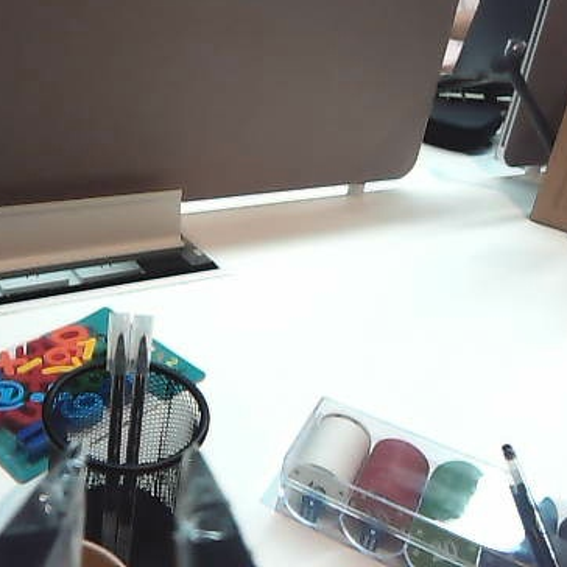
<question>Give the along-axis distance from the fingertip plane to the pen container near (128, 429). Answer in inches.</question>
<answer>Something like 9.0 inches.</answer>
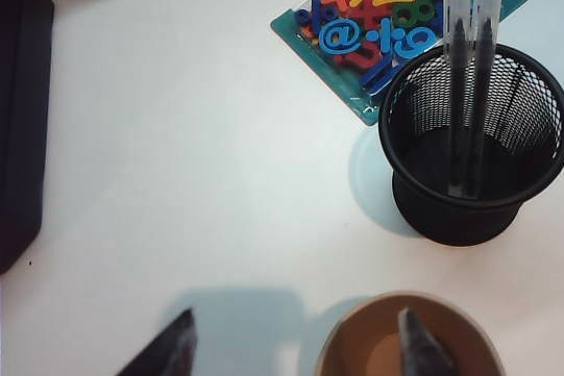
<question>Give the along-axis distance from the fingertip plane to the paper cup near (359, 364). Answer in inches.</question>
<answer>Something like 3.9 inches.</answer>
